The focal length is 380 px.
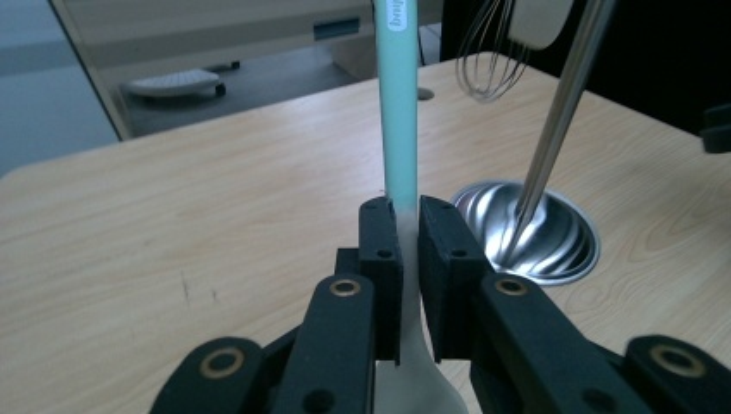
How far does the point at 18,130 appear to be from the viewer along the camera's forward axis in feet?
3.76

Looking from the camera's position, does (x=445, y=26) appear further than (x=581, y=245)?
Yes

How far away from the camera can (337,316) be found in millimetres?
63

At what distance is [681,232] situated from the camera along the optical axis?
1.225 feet

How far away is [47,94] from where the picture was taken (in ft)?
3.71

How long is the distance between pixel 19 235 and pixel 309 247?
28.6 centimetres

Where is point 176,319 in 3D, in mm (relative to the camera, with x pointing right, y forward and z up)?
(-151, 296, -90)

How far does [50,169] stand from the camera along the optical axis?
0.44 meters

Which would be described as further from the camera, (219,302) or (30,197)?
(30,197)

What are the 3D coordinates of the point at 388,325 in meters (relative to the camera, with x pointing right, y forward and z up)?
(0.005, 0.080, -0.025)

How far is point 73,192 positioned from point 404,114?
1.510 ft

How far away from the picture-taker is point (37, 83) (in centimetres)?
110.6

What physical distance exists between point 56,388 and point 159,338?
0.220 ft

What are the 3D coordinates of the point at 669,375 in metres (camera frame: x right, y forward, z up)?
(0.042, 0.052, -0.023)

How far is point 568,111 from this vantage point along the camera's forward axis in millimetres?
285

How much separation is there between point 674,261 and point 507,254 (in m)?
0.16

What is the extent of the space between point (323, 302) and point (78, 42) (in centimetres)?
146.5

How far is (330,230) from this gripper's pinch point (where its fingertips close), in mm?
263

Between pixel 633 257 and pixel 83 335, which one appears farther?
pixel 633 257

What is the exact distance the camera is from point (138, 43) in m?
1.21

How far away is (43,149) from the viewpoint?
120.9cm

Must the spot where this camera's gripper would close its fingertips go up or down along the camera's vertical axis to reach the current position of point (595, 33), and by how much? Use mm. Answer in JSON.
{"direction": "up", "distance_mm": 124}

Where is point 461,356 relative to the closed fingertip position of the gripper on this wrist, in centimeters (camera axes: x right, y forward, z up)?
(1.2, -3.1, -2.6)

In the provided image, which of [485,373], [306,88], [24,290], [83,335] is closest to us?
[485,373]

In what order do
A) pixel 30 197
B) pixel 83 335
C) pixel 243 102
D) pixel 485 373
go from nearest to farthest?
pixel 485 373 → pixel 83 335 → pixel 30 197 → pixel 243 102

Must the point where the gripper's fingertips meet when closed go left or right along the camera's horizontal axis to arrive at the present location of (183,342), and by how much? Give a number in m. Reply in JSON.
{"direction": "left", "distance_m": 0.148}

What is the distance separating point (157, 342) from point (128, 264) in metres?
0.09
